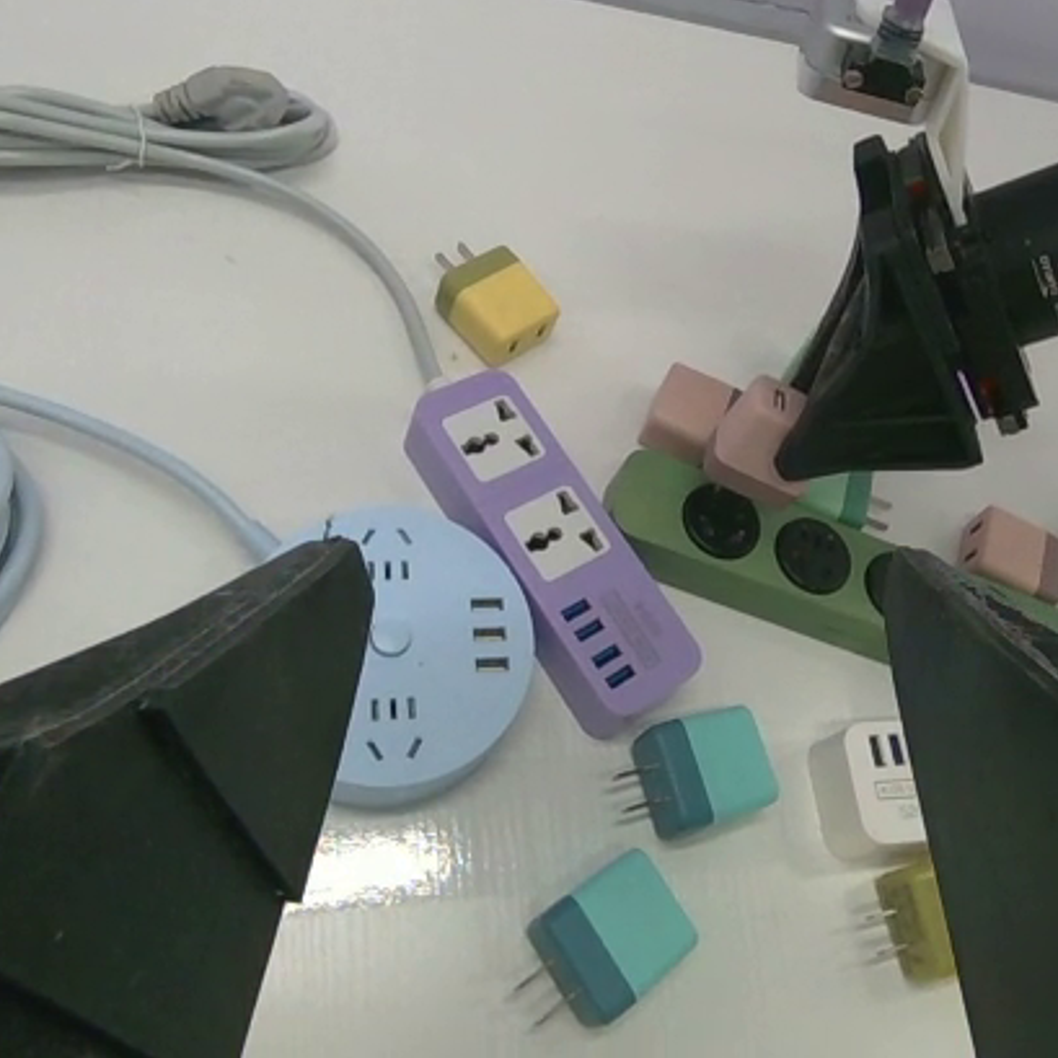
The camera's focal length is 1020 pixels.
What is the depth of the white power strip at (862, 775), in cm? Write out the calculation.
Real span ≈ 5.0 cm
Edges: (853, 726), (877, 856)
Apparent span = √((877 − 853)² + (856 − 726)²) = 132 px
Depth = focal length × real span ÷ apparent span = 1020 × 5.0 ÷ 132 = 38.6 cm
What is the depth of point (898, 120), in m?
0.307
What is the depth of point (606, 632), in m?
0.399
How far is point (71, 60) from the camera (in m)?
0.491
